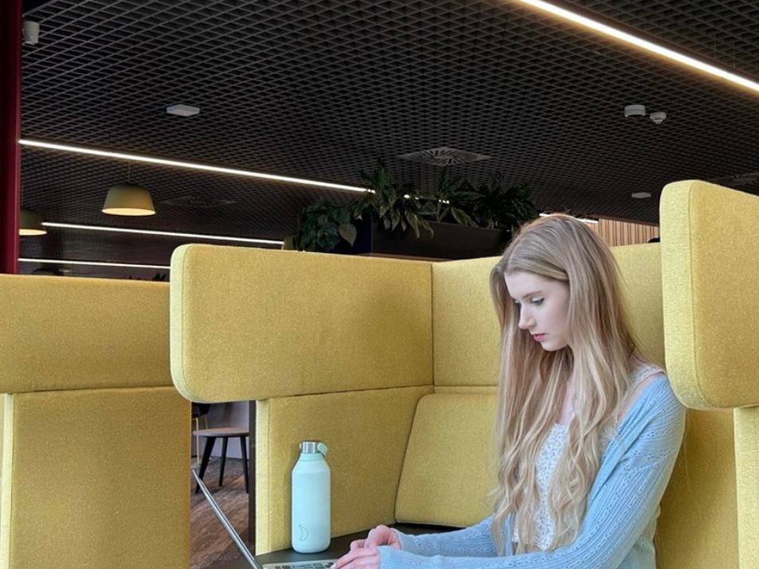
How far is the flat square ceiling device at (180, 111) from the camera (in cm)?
627.3
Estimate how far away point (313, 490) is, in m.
1.806
